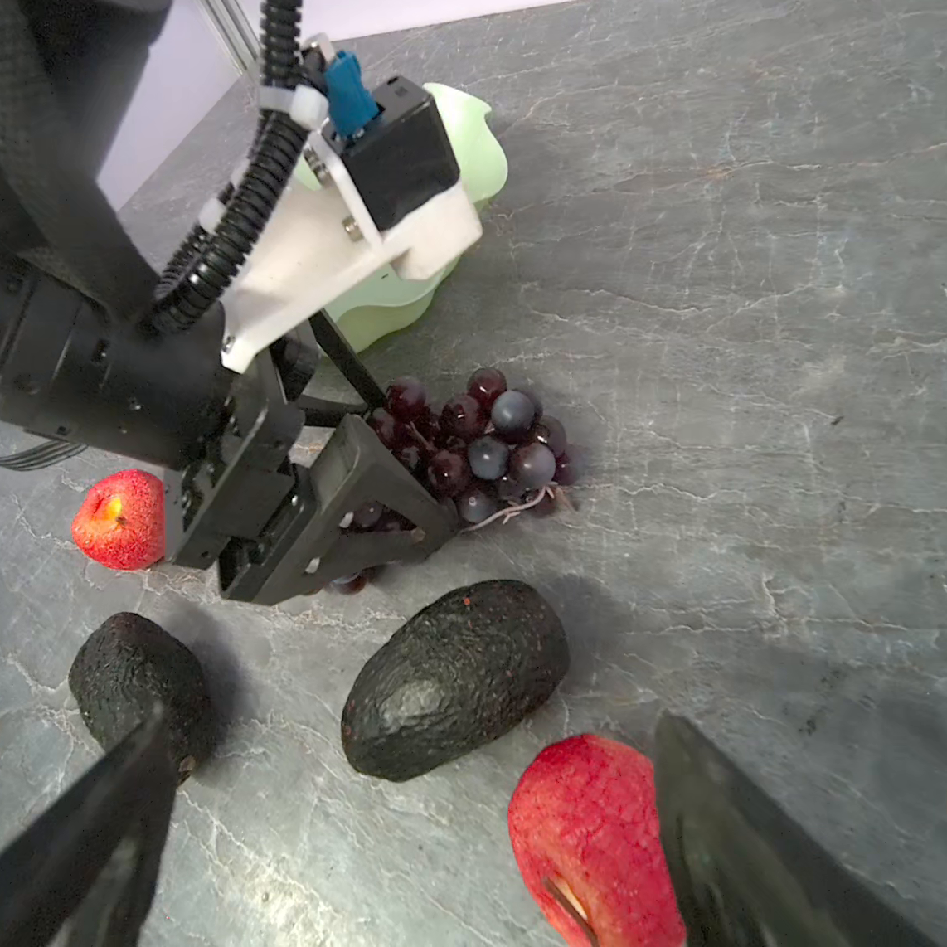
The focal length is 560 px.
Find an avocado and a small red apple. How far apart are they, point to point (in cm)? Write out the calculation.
Avocado: at (471, 665), depth: about 19.2 cm
Small red apple: at (117, 526), depth: about 31.1 cm
Gap in the image plane: about 18.7 cm
Depth gap = 31.1 - 19.2 = 11.9 cm
Total distance = sqrt(gap in the image plane^2 + depth gap^2) = sqrt(18.7^2 + 11.9^2) = 22.2 cm
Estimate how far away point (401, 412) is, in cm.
25.3
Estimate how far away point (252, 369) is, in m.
0.178
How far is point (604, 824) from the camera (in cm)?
15.2
